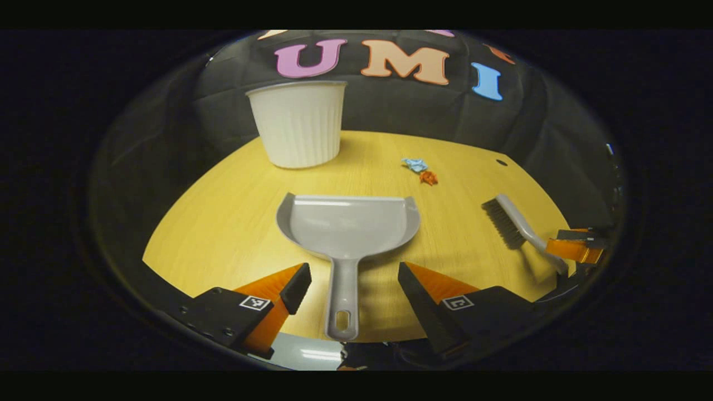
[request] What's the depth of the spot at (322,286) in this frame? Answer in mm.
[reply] That's 176 mm.
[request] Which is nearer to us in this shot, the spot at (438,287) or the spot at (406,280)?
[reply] Closer: the spot at (438,287)
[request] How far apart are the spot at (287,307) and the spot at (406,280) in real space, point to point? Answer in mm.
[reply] Approximately 95 mm.
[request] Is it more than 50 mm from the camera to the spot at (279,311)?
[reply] yep
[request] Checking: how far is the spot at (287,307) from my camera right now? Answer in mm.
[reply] 94 mm.
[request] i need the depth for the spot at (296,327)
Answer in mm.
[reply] 133 mm or so.
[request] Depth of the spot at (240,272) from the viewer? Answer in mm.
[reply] Maybe 176 mm.
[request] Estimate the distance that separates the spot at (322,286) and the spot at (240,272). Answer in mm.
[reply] My estimate is 108 mm.
